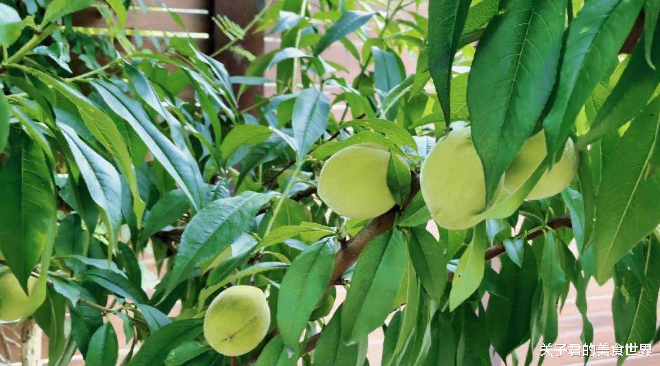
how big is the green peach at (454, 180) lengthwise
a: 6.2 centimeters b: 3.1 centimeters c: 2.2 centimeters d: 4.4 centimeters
a: 6.2 centimeters
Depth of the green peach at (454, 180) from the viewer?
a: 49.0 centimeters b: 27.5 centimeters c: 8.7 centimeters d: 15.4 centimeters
a: 49.0 centimeters
